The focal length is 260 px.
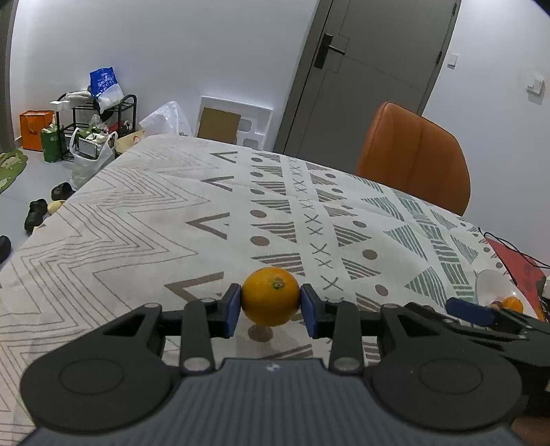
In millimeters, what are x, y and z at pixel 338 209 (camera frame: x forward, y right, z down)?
(328, 87, -25)

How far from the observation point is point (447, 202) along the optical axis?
70.7 centimetres

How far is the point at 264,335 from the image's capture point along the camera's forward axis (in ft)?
0.57

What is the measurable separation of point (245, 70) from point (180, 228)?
4.722 ft

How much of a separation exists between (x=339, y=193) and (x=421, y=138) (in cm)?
52.3

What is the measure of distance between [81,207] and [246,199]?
0.621ft

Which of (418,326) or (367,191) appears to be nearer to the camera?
(418,326)

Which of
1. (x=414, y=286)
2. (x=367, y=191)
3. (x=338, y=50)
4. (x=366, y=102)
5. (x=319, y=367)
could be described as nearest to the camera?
(x=319, y=367)

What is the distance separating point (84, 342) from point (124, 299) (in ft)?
0.38

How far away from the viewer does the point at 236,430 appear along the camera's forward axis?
0.04 meters

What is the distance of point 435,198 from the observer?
0.73 meters

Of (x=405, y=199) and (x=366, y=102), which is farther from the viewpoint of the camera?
(x=366, y=102)

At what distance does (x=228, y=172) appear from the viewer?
338 mm

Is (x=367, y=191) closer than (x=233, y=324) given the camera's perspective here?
No

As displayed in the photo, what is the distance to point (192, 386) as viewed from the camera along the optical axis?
4.9 centimetres

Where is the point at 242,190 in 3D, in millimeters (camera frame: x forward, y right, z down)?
(309, -36, -47)

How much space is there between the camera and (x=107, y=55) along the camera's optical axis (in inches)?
45.18

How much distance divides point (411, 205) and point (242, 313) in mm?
388

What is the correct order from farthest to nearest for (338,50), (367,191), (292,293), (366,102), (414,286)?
(366,102)
(338,50)
(367,191)
(414,286)
(292,293)

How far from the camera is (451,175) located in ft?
2.24

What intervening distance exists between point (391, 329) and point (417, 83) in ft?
5.90

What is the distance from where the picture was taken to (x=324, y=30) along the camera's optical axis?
1135 mm

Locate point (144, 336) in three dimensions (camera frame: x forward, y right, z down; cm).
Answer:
(6.9, -4.1, 3.4)
